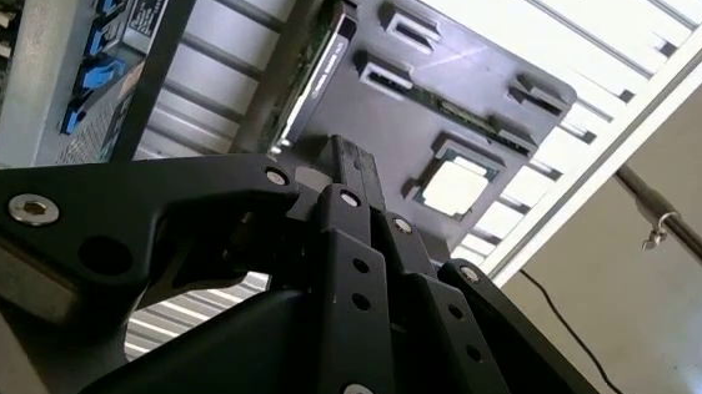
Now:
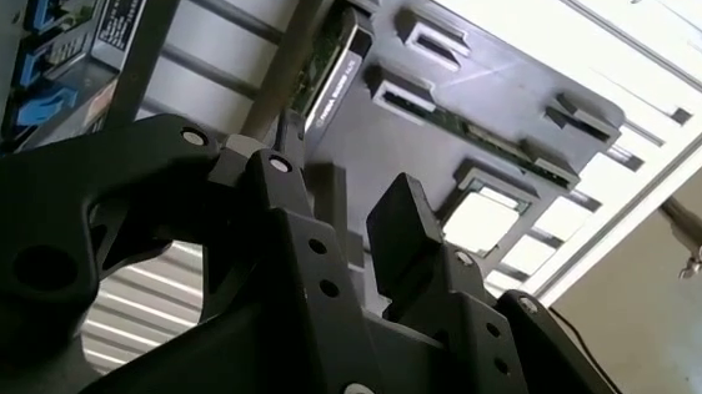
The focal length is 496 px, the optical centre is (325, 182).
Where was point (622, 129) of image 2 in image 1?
[575, 106]
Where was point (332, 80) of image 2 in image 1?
[325, 58]
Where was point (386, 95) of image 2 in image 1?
[371, 75]
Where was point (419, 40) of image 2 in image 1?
[397, 28]
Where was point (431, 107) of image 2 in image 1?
[409, 85]
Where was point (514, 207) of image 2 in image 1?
[483, 174]
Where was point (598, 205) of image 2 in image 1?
[559, 174]
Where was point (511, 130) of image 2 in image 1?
[480, 107]
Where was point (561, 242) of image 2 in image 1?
[528, 208]
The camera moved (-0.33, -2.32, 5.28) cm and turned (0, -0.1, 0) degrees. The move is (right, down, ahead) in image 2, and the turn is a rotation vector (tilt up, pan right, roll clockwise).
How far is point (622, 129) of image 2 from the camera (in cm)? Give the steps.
In image 1: (575, 106)
Lens distortion: small
Without the rotation = (575, 106) rotated by (0, 0.1, 0) degrees = (576, 106)
Disparity in x = 576 - 622 = -46 px
Pixels from centre = 576 - 325 = 251 px
Depth = (focal length * move right - pixels from centre * move ahead) / disparity = (496 * (-0.33) - 251 * 5.28) / (-46) = (-163.68 - 1325.28) / (-46) = -1488.96 / (-46) = 32.4 cm
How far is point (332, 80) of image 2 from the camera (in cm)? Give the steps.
In image 1: (325, 58)
Lens distortion: small
Without the rotation = (325, 58) rotated by (0, 0.1, 0) degrees = (326, 58)
Disparity in y = 58 - 80 = -22 px
Pixels from centre = 58 - 182 = -124 px
Depth = (focal length * move down - pixels from centre * move ahead) / disparity = (496 * (-2.32) - (-124) * 5.28) / (-22) = (-1150.72 - (-654.72)) / (-22) = -496 / (-22) = 22.5 cm
